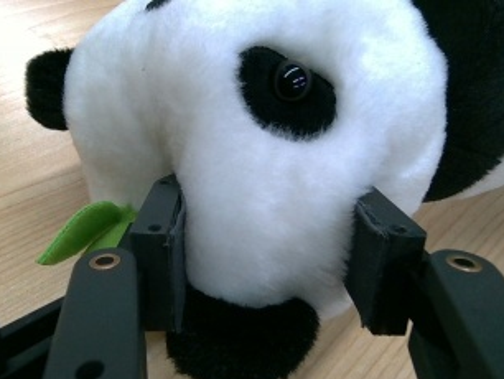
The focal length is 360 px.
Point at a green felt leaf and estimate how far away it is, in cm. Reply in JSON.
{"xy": [84, 228], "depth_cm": 10.7}
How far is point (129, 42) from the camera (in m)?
0.089
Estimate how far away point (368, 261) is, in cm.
7.4
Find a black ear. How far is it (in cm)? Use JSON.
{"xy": [45, 71], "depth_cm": 10.8}
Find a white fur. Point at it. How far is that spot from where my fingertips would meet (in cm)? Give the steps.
Where the fingertips would meet: at (254, 221), depth: about 11.4 cm
White fur: at (137, 114), depth: about 9.7 cm
Forward = object depth - fingertip depth = 9.7 - 11.4 = -1.7 cm
Right of the fingertips: about -3.3 cm
Down from the fingertips: about -3.0 cm
Straight-line distance = sqrt(forward^2 + right^2 + down^2) = sqrt((-1.7)^2 + (-3.3)^2 + (-3.0)^2) = 4.8 cm
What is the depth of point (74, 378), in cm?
4.4
